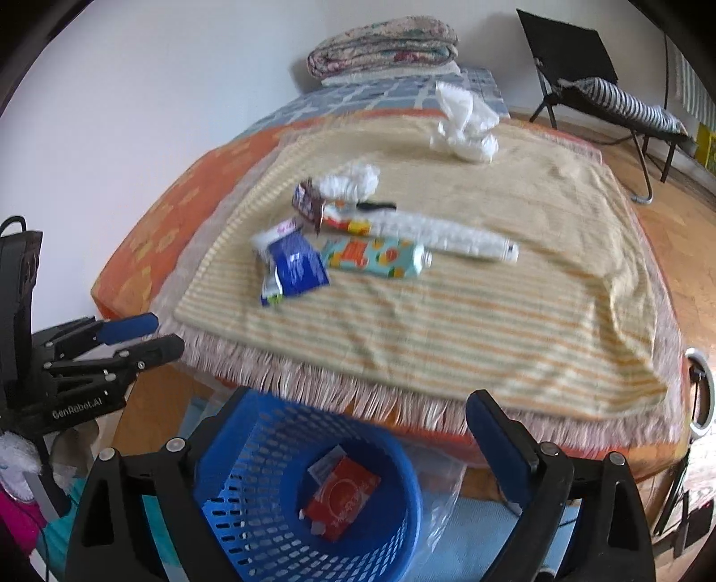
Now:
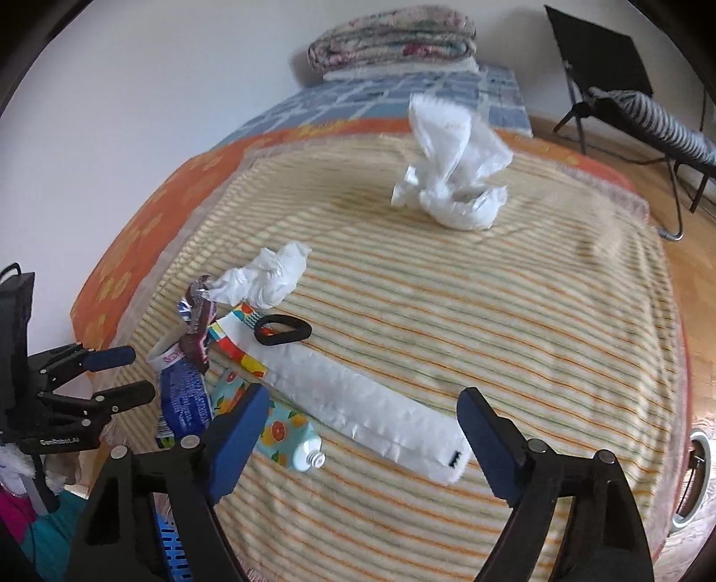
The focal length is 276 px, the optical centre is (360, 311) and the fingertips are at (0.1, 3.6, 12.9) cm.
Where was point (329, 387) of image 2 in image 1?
[422, 225]
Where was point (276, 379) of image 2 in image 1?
[381, 229]
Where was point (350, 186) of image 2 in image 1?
[389, 143]
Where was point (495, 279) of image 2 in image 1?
[502, 182]
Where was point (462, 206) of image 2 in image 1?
[474, 143]
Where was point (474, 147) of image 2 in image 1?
[476, 114]
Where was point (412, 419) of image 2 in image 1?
[479, 234]
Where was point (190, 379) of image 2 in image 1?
[302, 244]
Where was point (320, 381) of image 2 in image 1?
[415, 222]
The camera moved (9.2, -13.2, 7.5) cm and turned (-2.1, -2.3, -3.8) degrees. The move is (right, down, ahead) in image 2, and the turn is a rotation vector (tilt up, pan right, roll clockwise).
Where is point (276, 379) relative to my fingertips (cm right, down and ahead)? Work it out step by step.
In image 1: (381, 229)
Lens distortion: small
Without the rotation = (381, 229) rotated by (2.1, 2.3, 3.8) degrees = (398, 219)
Parallax in y = 219 - 379 = -160 px
Pixels from centre = 219 - 311 = -92 px
Depth = (focal length × move down - pixels from centre × move ahead) / parallax = (276 × (-13.2) - (-92) × 7.5) / (-160) = (-3643.2 - (-690)) / (-160) = -2953.2 / (-160) = 18.5 cm
Right of the camera ≈ -5.9 cm
Down from the camera ≈ 4.8 cm
From the fingertips = (right, down, depth) - fingertips = (-5.9, 4.8, 18.5) - (0.1, 3.6, 12.9) = (-6.0, 1.2, 5.6) cm
Is that point where the fingertips would close? no
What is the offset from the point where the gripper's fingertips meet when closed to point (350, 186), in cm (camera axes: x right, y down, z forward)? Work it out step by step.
In image 1: (389, 143)
Lens distortion: too large to triangulate
Depth by eye ≈ 28.8 cm
Right of the camera ≈ -1.2 cm
Down from the camera ≈ -14.1 cm
From the fingertips = (right, down, depth) - fingertips = (-1.2, -14.1, 28.8) - (0.1, 3.6, 12.9) = (-1.3, -17.7, 15.9) cm
Is that point where the fingertips would close? no
